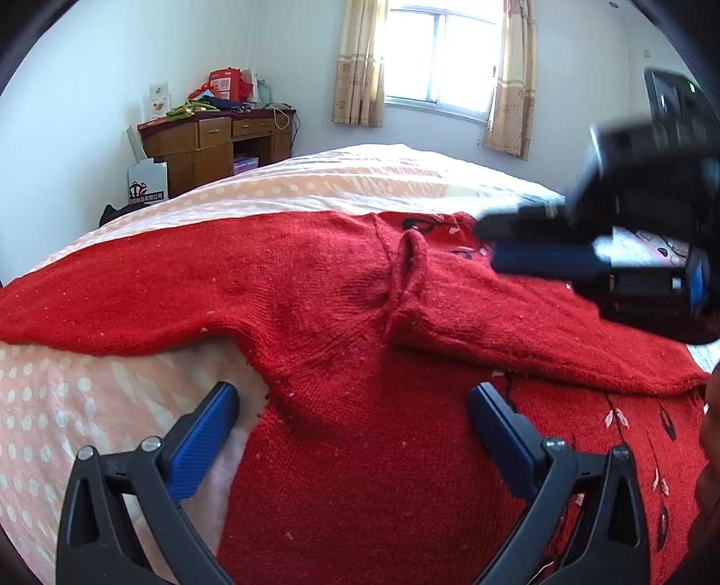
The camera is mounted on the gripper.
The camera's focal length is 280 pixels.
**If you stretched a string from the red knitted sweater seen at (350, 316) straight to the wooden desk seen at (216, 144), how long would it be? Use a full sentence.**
The direct distance between the red knitted sweater seen at (350, 316) and the wooden desk seen at (216, 144) works out to 63.2 inches.

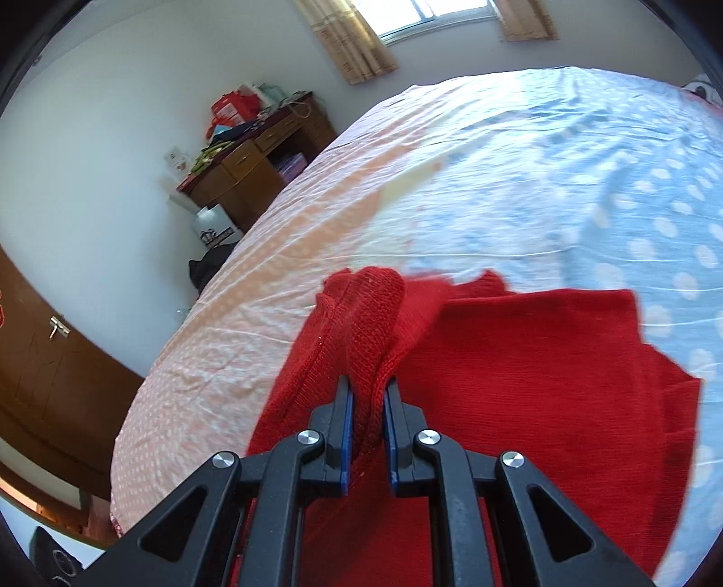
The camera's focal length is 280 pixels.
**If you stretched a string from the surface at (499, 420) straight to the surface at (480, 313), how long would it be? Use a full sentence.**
The direct distance between the surface at (499, 420) and the surface at (480, 313) works out to 2.9 inches.

